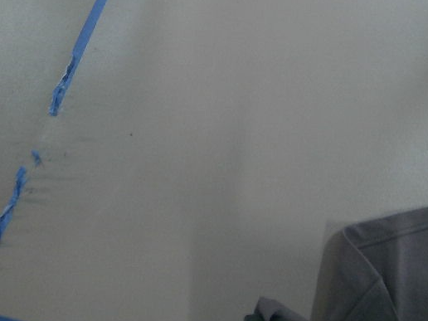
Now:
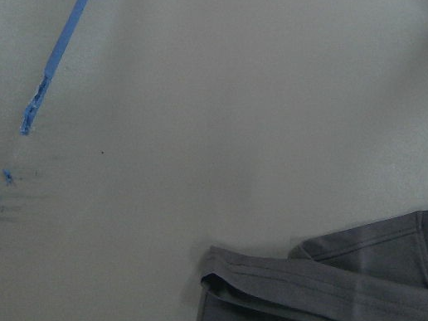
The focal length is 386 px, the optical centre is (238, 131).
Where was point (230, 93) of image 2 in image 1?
[260, 76]
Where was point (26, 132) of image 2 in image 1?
[54, 113]
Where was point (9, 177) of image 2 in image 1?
[38, 158]
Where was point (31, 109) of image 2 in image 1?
[60, 89]
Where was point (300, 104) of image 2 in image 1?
[333, 88]
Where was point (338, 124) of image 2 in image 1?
[373, 109]
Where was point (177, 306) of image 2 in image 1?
[208, 291]
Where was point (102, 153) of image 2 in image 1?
[131, 135]
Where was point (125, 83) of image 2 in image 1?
[154, 65]
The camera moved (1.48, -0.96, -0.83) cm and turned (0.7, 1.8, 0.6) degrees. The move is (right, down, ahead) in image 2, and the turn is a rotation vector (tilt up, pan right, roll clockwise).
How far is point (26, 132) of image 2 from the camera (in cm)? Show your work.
In image 1: (54, 113)
Lens distortion: small
Corrected for the turn = (54, 113) rotated by (-0.7, -1.8, -0.6) degrees = (39, 119)
Shift in x = 39 - 26 = 13 px
Pixels from centre = 39 - 238 = -199 px
Depth = (focal length * move right - pixels from centre * move ahead) / shift = (386 * 1.48 - (-199) * (-0.83)) / 13 = (571.28 - 165.17) / 13 = 406.11 / 13 = 31.2 cm
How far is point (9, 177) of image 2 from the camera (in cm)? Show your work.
In image 1: (38, 158)
Lens distortion: small
Corrected for the turn = (38, 158) rotated by (-0.7, -1.8, -0.6) degrees = (22, 165)
Shift in x = 22 - 9 = 13 px
Pixels from centre = 22 - 238 = -216 px
Depth = (focal length * move right - pixels from centre * move ahead) / shift = (386 * 1.48 - (-216) * (-0.83)) / 13 = (571.28 - 179.28) / 13 = 392 / 13 = 30.2 cm
